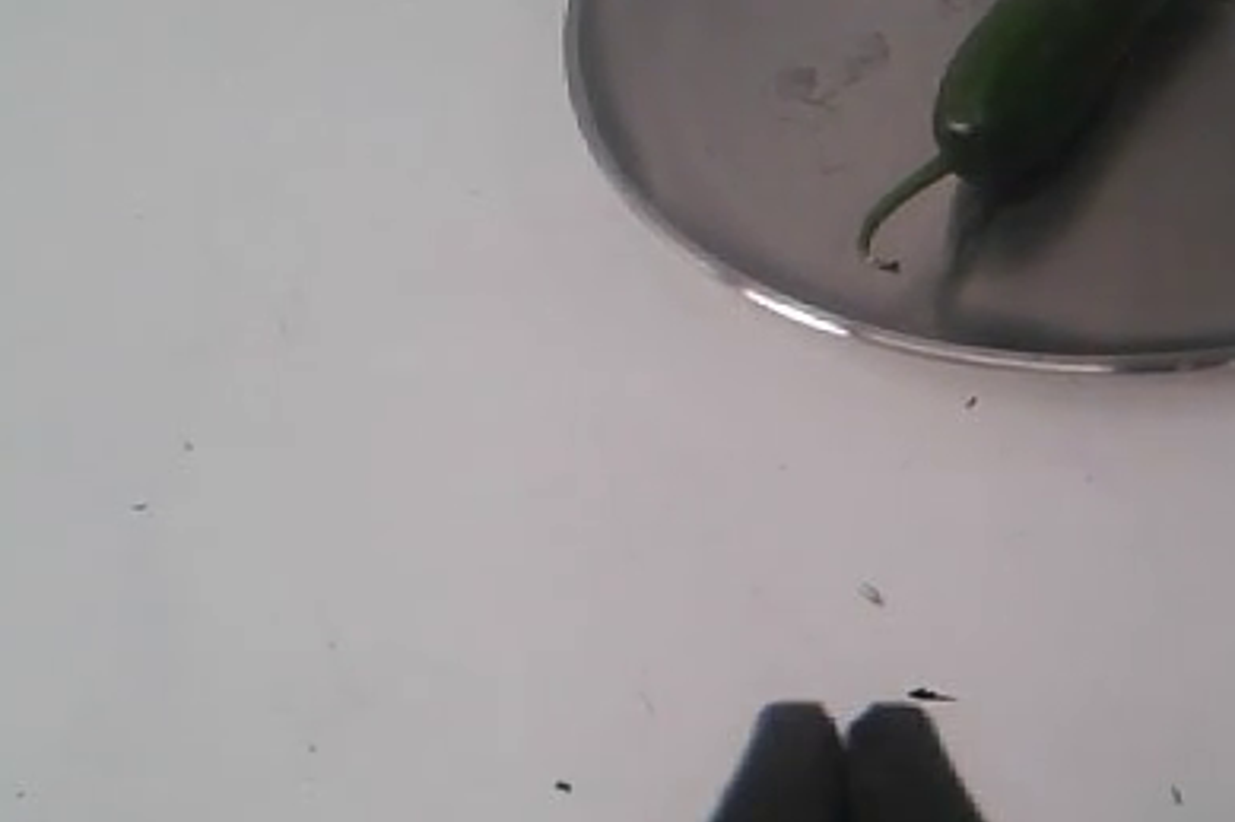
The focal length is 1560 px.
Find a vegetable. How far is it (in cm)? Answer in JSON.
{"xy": [1030, 77], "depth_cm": 31.6}
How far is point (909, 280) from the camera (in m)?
0.313
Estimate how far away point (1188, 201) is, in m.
0.315
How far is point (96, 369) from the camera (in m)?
0.342
